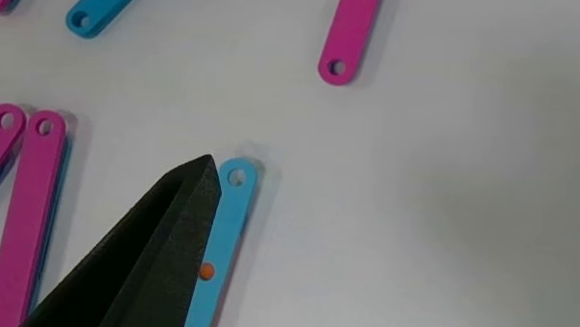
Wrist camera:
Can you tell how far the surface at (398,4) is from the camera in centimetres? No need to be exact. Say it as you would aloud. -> Thirty-five centimetres.
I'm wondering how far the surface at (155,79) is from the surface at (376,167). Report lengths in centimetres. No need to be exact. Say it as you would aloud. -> Thirteen centimetres.
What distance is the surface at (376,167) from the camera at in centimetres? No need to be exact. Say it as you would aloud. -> Thirty-three centimetres.
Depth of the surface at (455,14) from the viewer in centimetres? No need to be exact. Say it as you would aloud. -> Thirty-four centimetres.
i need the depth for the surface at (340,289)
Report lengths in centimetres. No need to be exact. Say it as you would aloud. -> Thirty-two centimetres.
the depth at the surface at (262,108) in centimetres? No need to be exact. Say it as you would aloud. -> Thirty-five centimetres.
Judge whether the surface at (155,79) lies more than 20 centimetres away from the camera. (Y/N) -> Y.
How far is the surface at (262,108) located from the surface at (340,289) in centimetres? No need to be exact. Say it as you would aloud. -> Eleven centimetres.
